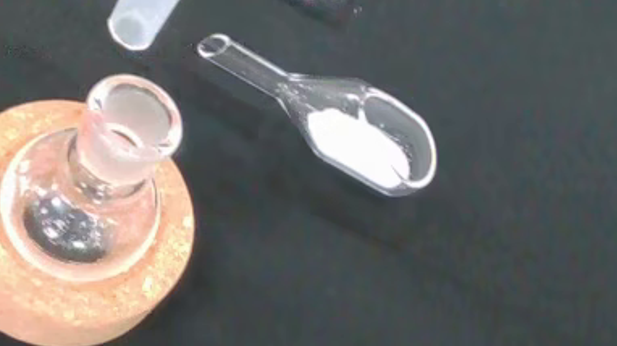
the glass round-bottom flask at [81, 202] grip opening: 5 centimetres
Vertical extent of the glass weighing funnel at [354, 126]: 2 centimetres
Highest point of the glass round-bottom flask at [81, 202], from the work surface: 9 centimetres
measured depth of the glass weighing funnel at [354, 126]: 41 centimetres
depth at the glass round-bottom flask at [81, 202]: 30 centimetres
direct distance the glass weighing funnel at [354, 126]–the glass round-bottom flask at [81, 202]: 14 centimetres
